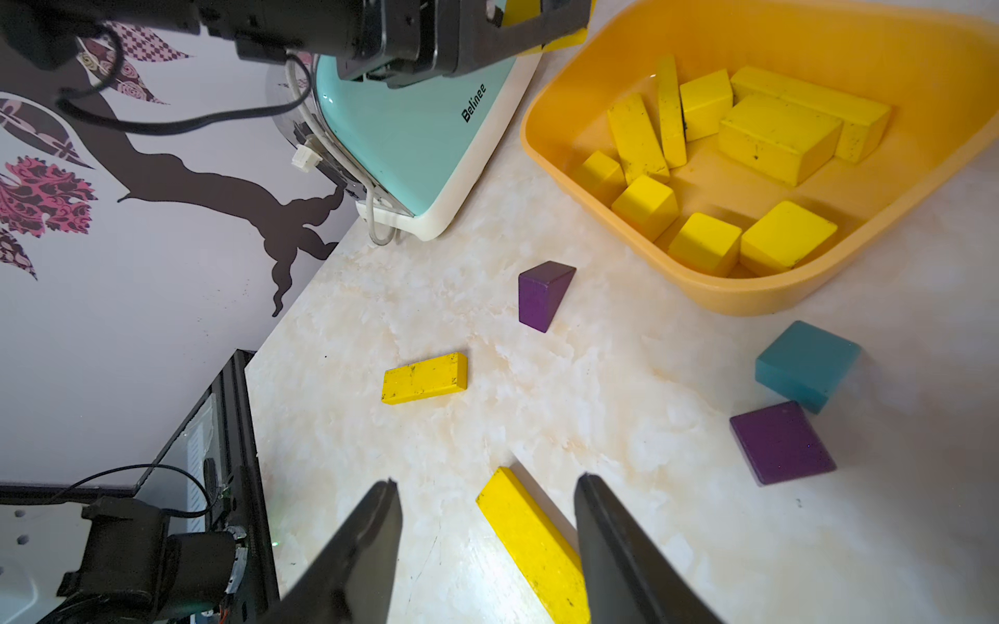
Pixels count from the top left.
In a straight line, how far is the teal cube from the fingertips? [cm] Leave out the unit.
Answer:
17.1
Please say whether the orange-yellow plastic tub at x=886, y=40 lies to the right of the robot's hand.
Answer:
yep
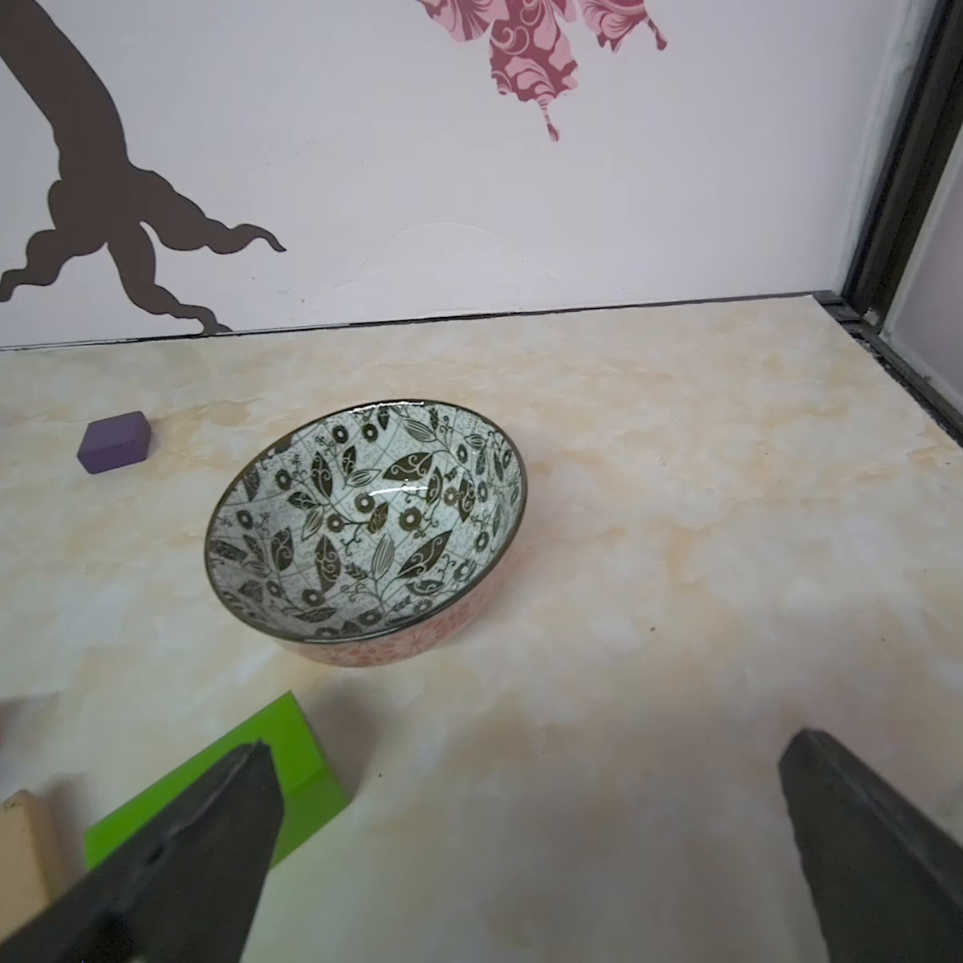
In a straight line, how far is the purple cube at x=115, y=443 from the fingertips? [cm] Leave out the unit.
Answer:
33.4
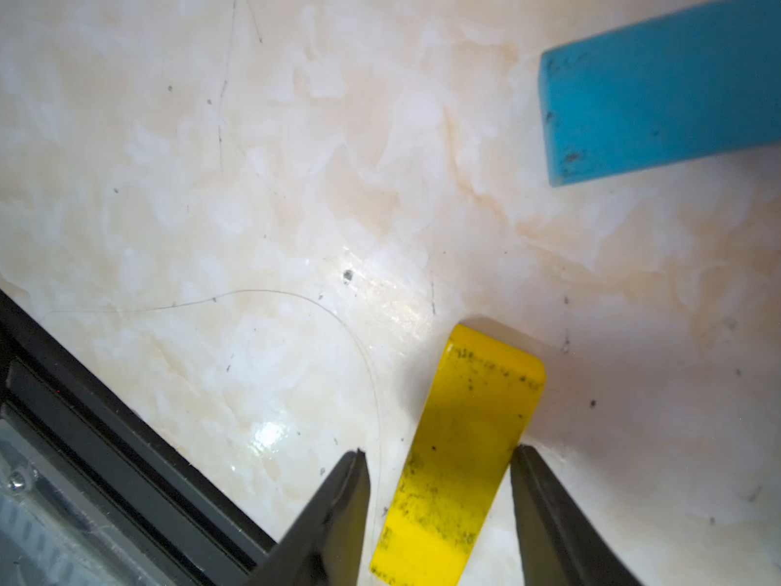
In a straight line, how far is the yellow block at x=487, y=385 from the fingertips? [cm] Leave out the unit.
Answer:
2.6
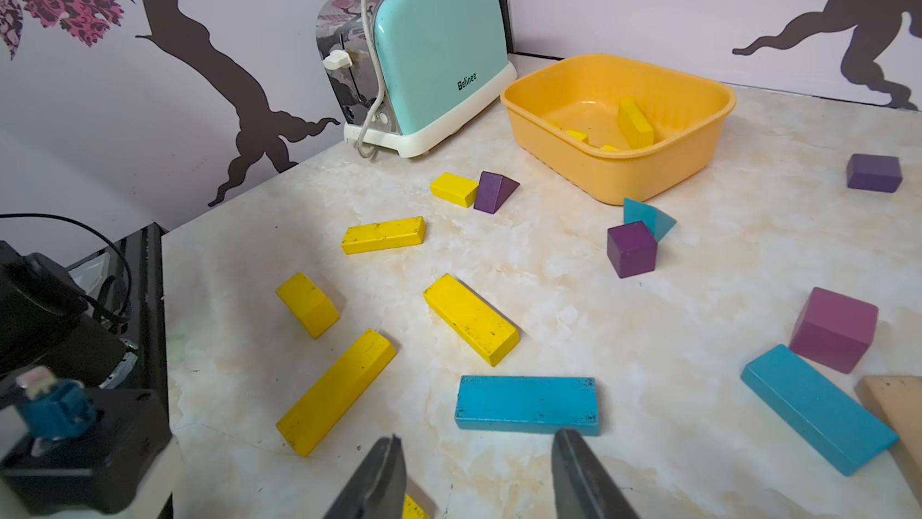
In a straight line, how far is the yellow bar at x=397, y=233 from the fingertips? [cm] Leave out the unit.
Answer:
32.3
